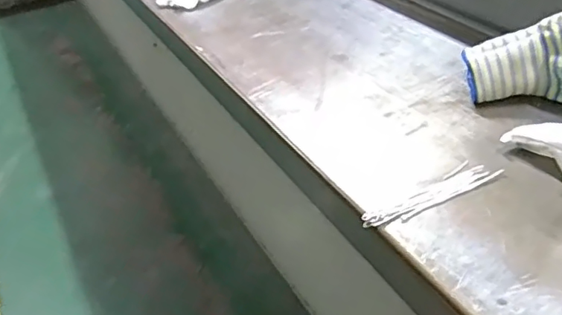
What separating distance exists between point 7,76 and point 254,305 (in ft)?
4.931

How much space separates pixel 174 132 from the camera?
1.639m

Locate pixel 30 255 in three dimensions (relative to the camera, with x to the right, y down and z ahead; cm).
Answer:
(-58.2, 23.2, 137.5)

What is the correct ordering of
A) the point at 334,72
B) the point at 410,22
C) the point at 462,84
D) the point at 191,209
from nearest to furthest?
1. the point at 462,84
2. the point at 334,72
3. the point at 410,22
4. the point at 191,209

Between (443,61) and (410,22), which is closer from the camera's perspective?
(443,61)

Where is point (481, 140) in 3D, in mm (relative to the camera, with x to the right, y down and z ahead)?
(160, -14, 413)

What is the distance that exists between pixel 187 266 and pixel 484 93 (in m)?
0.957

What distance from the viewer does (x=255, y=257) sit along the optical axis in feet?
4.058

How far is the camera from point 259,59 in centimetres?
58.2

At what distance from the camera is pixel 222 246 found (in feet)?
4.208

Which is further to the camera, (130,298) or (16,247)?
(16,247)

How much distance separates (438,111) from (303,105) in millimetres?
123

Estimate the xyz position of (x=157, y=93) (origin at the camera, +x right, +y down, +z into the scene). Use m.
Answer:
(-0.409, -0.220, 1.911)

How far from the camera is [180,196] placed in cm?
140.9

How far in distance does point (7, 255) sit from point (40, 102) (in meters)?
0.728

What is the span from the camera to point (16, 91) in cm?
203.9

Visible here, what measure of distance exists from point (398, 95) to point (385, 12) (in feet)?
0.656

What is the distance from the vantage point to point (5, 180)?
64.34 inches

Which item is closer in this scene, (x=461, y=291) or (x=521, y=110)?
(x=461, y=291)

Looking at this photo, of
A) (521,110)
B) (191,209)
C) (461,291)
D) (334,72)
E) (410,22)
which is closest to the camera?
(461,291)

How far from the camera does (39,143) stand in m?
1.750

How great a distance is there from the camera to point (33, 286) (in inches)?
51.37

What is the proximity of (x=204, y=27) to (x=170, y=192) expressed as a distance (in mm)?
809
